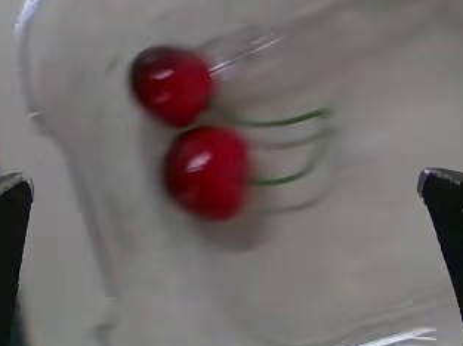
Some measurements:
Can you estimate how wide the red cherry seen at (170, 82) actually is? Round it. About 3 centimetres
